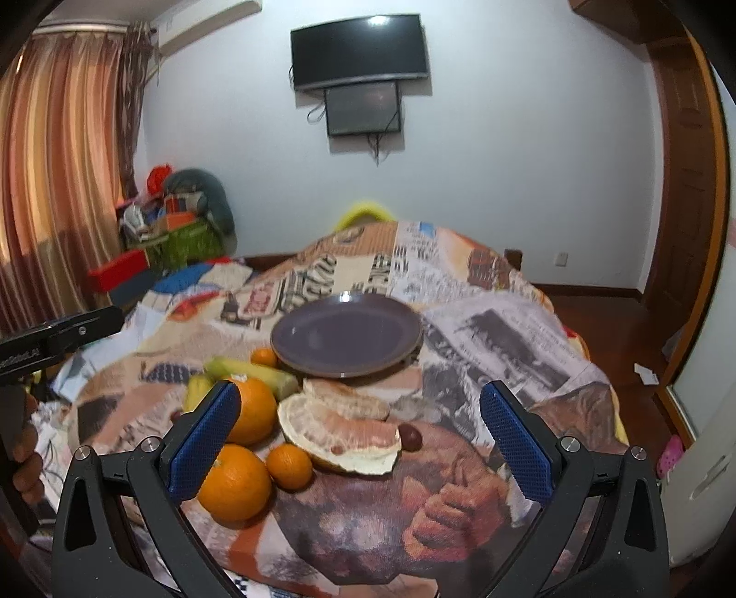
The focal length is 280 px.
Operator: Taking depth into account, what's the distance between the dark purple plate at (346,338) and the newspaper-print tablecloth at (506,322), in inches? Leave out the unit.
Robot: 9.3
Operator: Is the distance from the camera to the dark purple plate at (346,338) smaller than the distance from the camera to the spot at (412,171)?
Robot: Yes
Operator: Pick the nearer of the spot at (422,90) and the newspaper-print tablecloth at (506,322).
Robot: newspaper-print tablecloth at (506,322)
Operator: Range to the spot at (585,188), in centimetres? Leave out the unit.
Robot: 121.2
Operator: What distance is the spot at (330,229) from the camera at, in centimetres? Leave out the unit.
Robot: 163.9
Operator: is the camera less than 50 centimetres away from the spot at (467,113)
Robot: No
